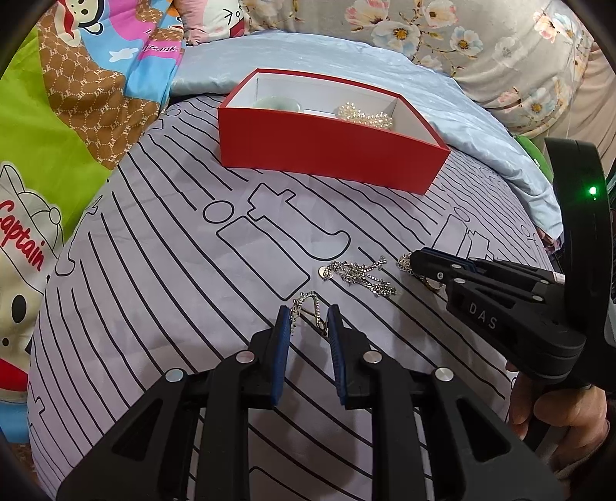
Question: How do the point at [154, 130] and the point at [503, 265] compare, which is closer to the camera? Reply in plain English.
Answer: Depth-wise, of the point at [154, 130] and the point at [503, 265], the nearer is the point at [503, 265].

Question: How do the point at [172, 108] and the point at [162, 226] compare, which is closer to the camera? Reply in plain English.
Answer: Depth-wise, of the point at [172, 108] and the point at [162, 226], the nearer is the point at [162, 226].

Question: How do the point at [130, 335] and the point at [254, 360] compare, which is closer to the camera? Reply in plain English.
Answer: Depth-wise, of the point at [130, 335] and the point at [254, 360], the nearer is the point at [254, 360].

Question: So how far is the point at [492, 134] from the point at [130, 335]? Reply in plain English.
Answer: The direct distance between the point at [492, 134] and the point at [130, 335] works out to 0.892 metres.

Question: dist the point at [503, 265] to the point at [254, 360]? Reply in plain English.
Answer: Going straight from the point at [503, 265] to the point at [254, 360] covers 0.180 metres.

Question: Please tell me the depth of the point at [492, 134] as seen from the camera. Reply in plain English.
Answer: The point at [492, 134] lies at roughly 0.499 metres from the camera.

